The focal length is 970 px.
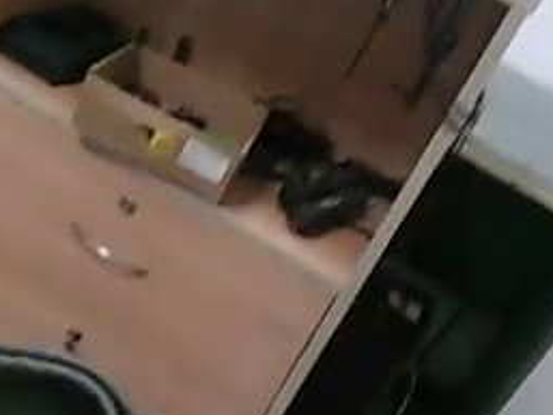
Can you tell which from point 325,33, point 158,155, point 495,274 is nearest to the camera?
point 158,155

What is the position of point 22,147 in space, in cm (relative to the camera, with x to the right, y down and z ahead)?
(-27.0, -6.4, 103.9)

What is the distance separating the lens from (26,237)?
1084 millimetres

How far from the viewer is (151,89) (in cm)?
117.5

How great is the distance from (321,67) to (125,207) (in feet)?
0.992

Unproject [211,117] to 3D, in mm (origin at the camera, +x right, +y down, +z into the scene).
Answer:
(-77, -106, 1168)

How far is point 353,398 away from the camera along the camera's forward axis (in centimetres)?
152.5

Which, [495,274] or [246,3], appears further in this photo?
[495,274]

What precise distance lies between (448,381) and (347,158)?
467 mm

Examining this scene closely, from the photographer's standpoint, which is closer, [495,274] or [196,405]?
[196,405]

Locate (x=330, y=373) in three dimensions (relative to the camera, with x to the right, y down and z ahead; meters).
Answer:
(0.085, 0.259, 1.516)

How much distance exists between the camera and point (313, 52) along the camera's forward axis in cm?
117.5

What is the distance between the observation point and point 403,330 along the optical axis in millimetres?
1445

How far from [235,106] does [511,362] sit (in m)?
0.592

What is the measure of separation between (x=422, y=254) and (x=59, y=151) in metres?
0.589

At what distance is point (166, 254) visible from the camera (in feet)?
3.431

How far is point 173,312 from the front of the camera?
42.09 inches

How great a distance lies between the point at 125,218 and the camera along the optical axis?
104.3 centimetres

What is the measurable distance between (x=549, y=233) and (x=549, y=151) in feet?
0.455

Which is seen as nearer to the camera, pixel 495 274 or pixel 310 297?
pixel 310 297

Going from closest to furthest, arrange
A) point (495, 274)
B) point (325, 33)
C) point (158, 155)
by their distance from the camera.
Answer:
point (158, 155) < point (325, 33) < point (495, 274)

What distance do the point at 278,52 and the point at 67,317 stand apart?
399 mm

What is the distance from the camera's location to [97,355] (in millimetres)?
1121
